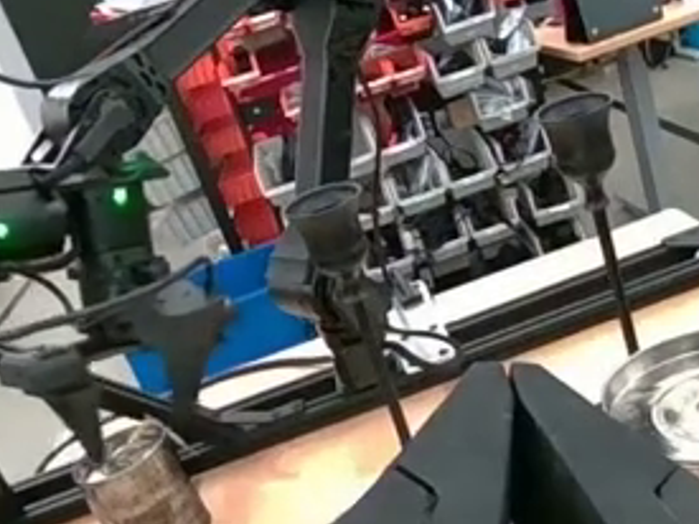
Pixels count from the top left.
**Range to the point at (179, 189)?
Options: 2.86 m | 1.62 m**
2.86 m

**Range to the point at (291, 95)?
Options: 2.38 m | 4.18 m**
2.38 m

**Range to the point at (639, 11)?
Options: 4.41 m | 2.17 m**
2.17 m

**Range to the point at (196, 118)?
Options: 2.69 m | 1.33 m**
2.69 m

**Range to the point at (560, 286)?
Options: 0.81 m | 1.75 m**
0.81 m

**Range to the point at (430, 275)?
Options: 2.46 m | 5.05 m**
2.46 m

